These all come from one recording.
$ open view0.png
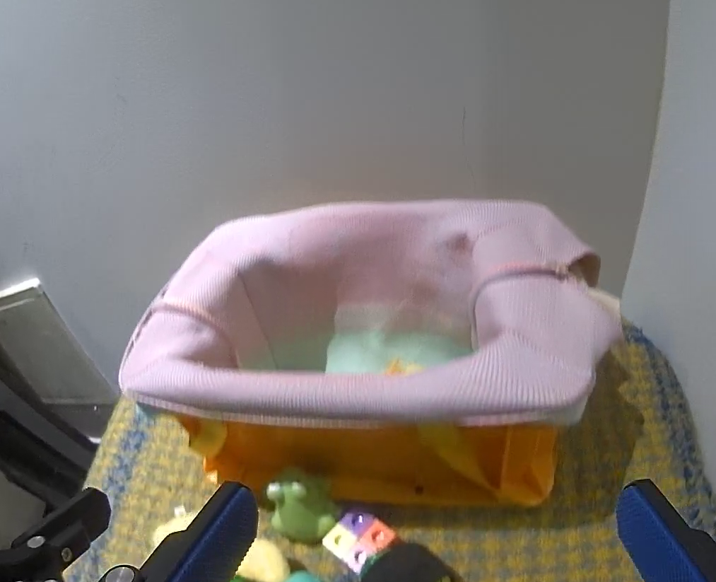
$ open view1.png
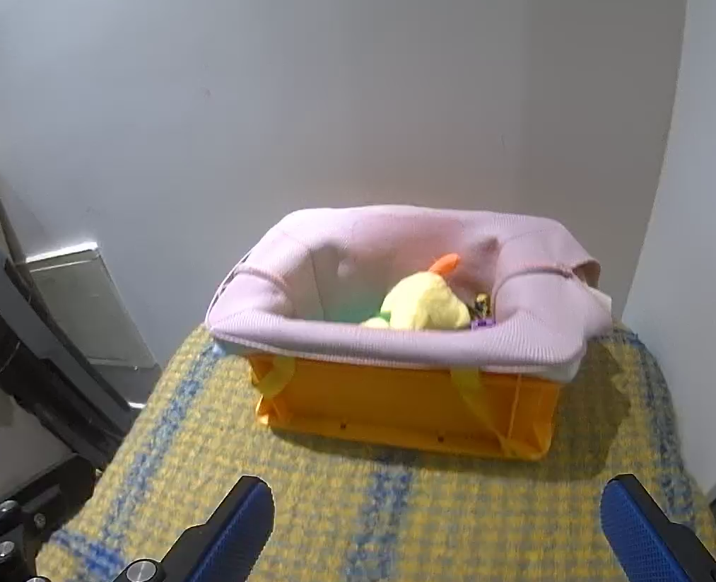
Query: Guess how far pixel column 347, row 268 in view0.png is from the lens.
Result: About 34.9 centimeters from the camera.
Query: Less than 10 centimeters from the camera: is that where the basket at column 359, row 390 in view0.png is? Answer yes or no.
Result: No.
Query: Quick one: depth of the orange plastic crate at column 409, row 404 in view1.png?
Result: Roughly 33.8 centimeters.
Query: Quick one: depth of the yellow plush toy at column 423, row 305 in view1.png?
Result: Somewhere near 34.4 centimeters.
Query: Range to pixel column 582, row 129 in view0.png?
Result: Around 35.9 centimeters.
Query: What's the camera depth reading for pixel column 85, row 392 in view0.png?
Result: Depth: 76.5 centimeters.
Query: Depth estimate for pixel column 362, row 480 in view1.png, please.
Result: Looks like 34.4 centimeters.
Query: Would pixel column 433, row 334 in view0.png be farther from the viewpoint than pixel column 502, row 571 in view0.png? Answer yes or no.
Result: Yes.
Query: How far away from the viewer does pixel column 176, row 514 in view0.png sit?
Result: Roughly 30.6 centimeters.
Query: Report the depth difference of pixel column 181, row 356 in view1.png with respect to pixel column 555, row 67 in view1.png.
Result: Around 12.6 centimeters, I think.
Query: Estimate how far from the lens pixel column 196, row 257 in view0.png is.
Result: 34.0 centimeters from the camera.
